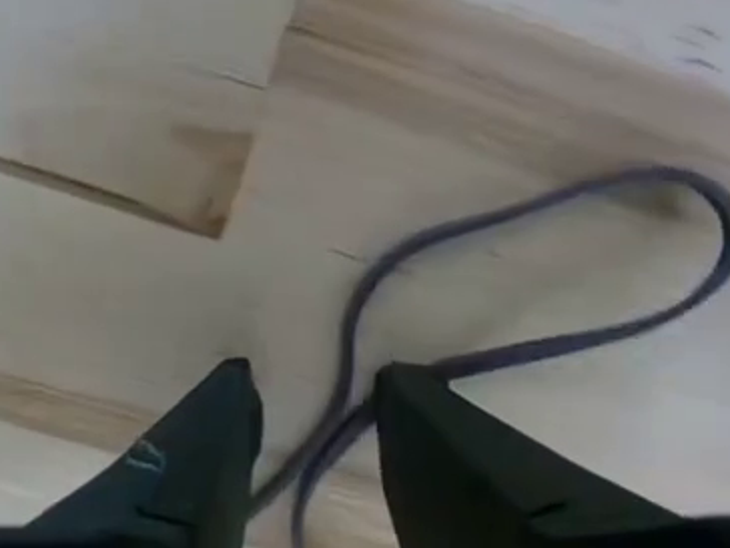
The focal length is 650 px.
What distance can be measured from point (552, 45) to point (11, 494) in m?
0.117

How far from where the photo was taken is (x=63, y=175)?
0.306ft

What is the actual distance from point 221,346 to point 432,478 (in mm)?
41

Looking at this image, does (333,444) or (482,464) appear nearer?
(482,464)

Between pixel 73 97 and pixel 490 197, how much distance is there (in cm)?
6.3

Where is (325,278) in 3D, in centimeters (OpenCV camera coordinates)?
(-0.6, 0.1, 10.3)

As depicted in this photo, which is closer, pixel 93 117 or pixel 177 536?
pixel 177 536

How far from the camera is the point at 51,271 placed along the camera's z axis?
0.322ft

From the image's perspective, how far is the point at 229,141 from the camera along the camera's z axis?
9.4 cm

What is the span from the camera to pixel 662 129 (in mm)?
100

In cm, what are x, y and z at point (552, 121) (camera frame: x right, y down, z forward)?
(2.6, -2.2, 9.8)

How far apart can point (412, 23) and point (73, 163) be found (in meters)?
0.053

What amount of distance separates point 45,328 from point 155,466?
49mm

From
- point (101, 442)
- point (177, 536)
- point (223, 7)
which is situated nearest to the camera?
point (177, 536)

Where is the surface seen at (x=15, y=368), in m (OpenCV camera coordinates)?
(-0.059, 0.016, 0.103)

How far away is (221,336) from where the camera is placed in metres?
0.105

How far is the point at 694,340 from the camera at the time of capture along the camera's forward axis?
0.112 meters

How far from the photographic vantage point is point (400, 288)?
105 mm

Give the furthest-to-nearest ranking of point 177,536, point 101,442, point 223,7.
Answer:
1. point 101,442
2. point 223,7
3. point 177,536

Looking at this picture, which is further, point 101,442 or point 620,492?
point 101,442

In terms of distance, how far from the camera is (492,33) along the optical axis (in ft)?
0.305

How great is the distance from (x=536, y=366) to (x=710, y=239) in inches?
1.24

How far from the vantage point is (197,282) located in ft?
0.332
